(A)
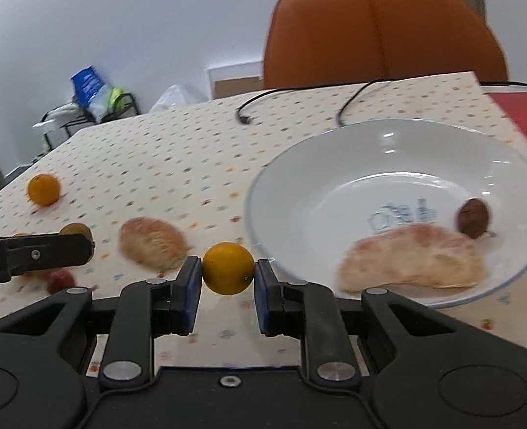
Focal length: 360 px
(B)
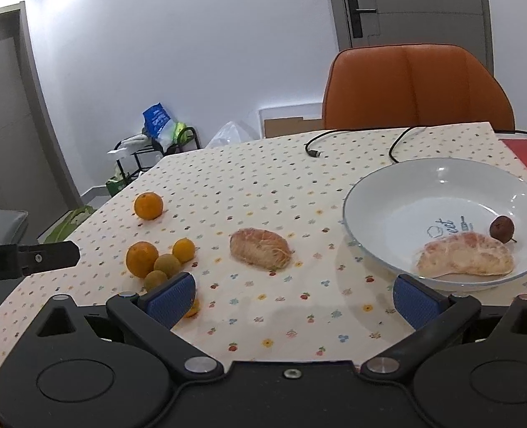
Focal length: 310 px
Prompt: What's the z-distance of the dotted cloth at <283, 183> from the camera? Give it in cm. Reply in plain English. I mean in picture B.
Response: The picture puts the dotted cloth at <283, 183> at a depth of 43.0 cm.

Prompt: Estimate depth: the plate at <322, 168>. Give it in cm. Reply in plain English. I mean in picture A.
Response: The picture puts the plate at <322, 168> at a depth of 29.3 cm.

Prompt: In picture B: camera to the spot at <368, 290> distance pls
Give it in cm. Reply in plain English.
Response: The spot at <368, 290> has a depth from the camera of 23.7 cm.

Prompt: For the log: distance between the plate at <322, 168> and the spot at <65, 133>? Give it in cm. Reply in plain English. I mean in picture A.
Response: The real-world distance between the plate at <322, 168> and the spot at <65, 133> is approximately 227.9 cm.

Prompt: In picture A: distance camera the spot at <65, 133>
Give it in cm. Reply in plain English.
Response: From where the picture was taken, the spot at <65, 133> is about 207.7 cm away.

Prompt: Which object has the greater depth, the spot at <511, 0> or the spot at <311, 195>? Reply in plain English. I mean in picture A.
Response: Between the spot at <311, 195> and the spot at <511, 0>, the one that lies farther from the camera is the spot at <511, 0>.

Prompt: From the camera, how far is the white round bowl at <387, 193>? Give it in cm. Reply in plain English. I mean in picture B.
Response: The white round bowl at <387, 193> is at a depth of 31.3 cm.

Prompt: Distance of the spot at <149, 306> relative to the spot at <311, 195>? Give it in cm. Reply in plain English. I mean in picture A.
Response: The vector from the spot at <311, 195> to the spot at <149, 306> has a length of 21.0 cm.

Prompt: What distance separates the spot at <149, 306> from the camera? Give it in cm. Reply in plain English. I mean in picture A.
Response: The spot at <149, 306> sits 8.2 cm from the camera.

